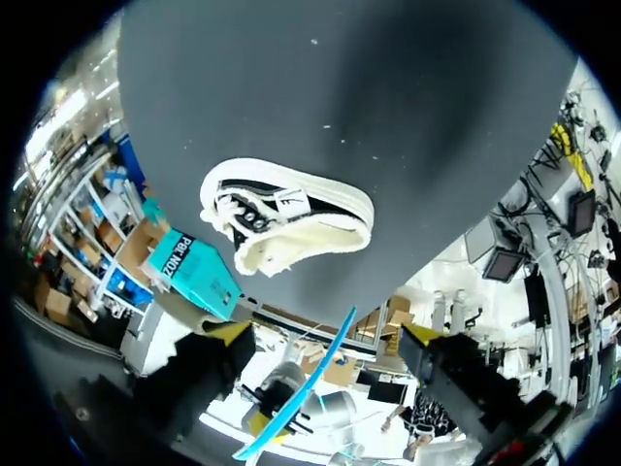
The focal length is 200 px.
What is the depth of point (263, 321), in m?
1.386
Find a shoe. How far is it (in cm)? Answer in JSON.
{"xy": [287, 226], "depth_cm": 20.8}
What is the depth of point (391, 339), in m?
2.738
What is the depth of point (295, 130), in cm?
19.8
